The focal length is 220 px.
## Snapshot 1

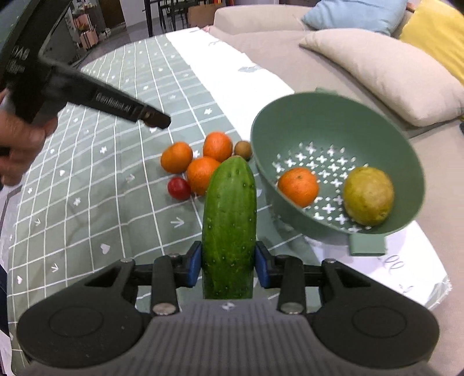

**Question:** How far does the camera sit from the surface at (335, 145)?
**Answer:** It's 28.3 centimeters away.

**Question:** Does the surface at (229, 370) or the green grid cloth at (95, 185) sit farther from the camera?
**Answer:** Probably the green grid cloth at (95, 185).

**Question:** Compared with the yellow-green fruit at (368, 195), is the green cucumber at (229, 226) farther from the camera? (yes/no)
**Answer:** no

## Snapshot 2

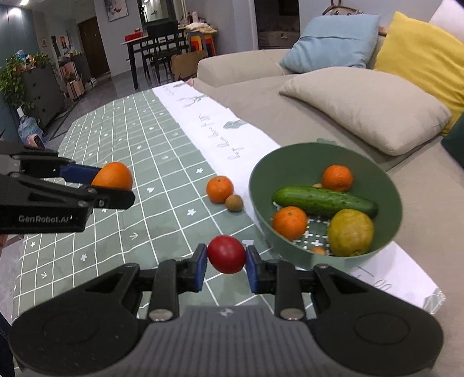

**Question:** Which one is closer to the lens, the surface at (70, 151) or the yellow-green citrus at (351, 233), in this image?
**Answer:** The yellow-green citrus at (351, 233) is nearer the lens.

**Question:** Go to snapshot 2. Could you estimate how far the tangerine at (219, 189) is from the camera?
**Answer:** It's 33.9 centimeters away.

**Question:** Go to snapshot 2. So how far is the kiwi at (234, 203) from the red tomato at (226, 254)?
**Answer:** It comes to 20.0 centimeters.

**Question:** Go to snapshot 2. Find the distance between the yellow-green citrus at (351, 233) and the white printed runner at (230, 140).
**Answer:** Just about 35.1 centimeters.

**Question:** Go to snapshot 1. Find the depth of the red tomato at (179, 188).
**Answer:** Somewhere near 25.0 centimeters.

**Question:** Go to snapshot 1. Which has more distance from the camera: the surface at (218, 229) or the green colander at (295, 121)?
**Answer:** The farther one is the green colander at (295, 121).

